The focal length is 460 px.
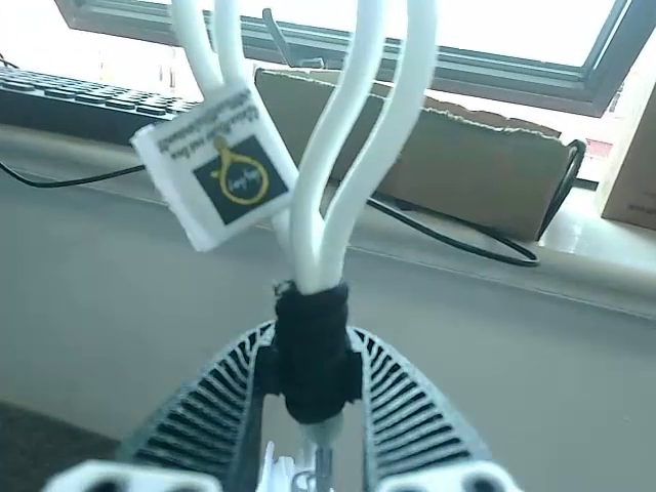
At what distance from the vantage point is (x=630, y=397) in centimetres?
31.5

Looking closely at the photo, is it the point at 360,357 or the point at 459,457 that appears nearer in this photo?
the point at 459,457

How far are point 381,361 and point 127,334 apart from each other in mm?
339

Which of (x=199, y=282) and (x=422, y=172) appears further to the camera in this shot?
(x=199, y=282)

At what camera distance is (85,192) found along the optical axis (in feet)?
1.110

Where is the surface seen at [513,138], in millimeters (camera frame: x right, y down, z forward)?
(90, -57, 244)

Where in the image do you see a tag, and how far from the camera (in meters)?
(216, 165), 0.102 meters

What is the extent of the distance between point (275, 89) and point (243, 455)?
0.787ft

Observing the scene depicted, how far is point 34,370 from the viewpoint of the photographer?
42.1 cm

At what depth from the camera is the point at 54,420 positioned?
0.438 meters

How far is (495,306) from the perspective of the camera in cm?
31.0

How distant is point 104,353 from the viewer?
39.9cm

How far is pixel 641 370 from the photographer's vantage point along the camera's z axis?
303 mm

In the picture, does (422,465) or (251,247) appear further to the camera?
(251,247)

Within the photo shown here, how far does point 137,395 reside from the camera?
1.342ft

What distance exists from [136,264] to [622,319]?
0.342 meters

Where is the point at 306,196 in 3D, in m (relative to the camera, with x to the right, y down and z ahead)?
(-0.008, -0.011, 0.105)

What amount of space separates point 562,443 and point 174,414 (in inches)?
13.46
